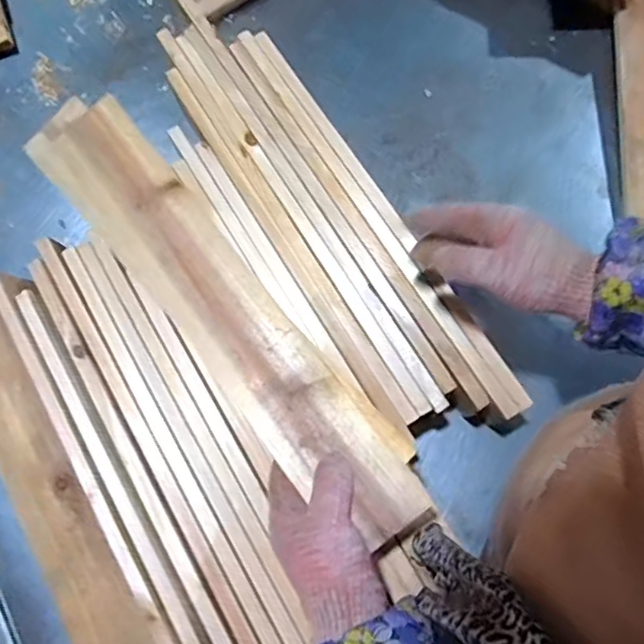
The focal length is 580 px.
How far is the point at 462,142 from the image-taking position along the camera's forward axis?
0.699m

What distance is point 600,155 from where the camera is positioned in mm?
688

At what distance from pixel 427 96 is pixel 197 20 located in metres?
0.288

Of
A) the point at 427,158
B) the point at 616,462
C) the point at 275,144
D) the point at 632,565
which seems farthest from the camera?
the point at 427,158

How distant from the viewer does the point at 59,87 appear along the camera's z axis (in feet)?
2.275

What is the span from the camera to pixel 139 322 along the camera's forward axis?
56.1 centimetres

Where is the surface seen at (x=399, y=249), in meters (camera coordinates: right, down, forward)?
(0.077, -0.072, 0.574)

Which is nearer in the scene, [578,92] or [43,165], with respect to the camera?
[43,165]

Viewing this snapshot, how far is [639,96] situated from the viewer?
67.5cm

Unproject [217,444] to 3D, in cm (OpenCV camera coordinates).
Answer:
(-9.7, 11.3, 53.9)

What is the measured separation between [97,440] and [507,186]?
20.87 inches

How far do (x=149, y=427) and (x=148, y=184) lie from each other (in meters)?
0.227

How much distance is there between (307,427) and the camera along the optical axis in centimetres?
47.0

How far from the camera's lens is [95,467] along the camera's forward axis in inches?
20.74

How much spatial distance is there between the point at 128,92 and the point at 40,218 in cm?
19.2

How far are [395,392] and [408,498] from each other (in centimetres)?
11.6

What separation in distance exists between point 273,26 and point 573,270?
1.642ft

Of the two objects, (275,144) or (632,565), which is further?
(275,144)

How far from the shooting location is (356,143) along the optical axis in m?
0.685

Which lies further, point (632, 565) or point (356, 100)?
point (356, 100)

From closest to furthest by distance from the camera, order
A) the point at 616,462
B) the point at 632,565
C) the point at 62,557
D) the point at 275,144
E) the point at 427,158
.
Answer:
the point at 632,565 < the point at 616,462 < the point at 62,557 < the point at 275,144 < the point at 427,158

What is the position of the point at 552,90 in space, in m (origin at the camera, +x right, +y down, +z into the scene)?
(0.284, -0.286, 0.707)

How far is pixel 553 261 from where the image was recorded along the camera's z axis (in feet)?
1.477
